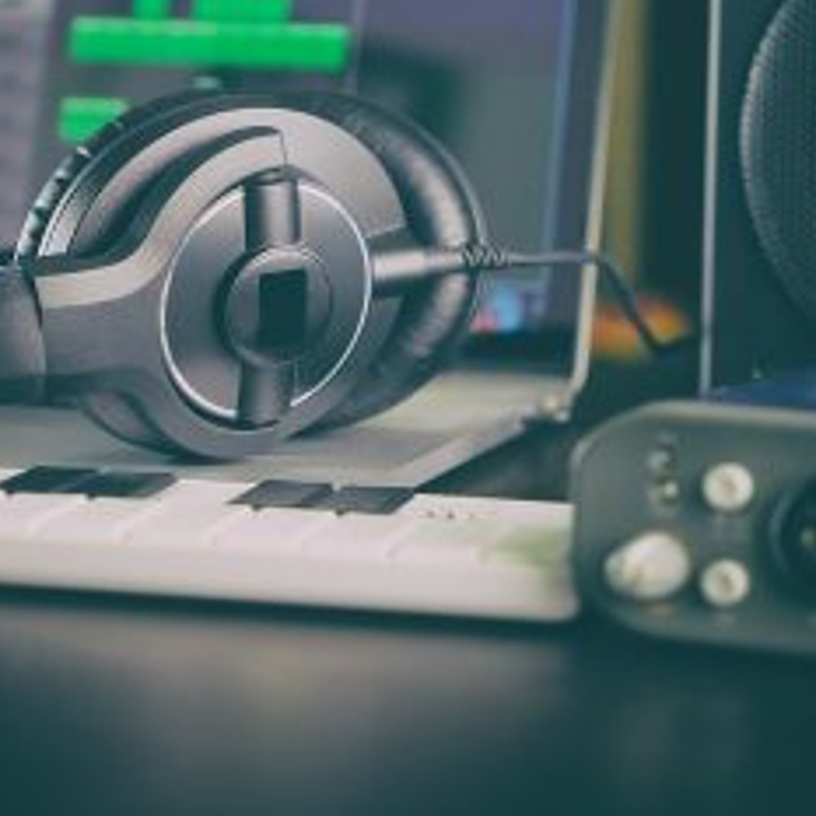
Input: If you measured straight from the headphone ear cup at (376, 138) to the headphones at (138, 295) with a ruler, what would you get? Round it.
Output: About 9 cm.
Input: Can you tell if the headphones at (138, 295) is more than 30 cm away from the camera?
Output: yes
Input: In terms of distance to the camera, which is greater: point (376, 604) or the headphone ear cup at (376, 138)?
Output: The headphone ear cup at (376, 138), by depth.
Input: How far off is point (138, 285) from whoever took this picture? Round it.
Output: 58 cm or so.
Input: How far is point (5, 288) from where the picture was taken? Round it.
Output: 57 cm or so.
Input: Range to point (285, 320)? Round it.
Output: The depth is 61 cm.
